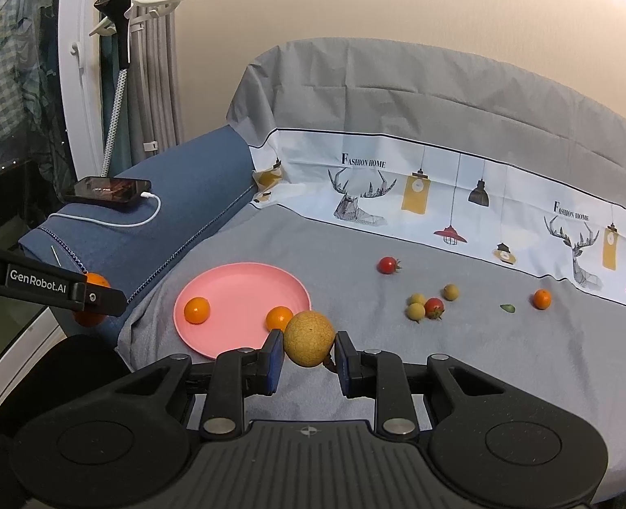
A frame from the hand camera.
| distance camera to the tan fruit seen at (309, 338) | 130 mm |
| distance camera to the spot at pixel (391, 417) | 59 mm |
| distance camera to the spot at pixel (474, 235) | 652 mm |
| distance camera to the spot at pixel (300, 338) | 130 mm |
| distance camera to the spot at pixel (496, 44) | 594 mm |
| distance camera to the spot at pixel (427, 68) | 629 mm |
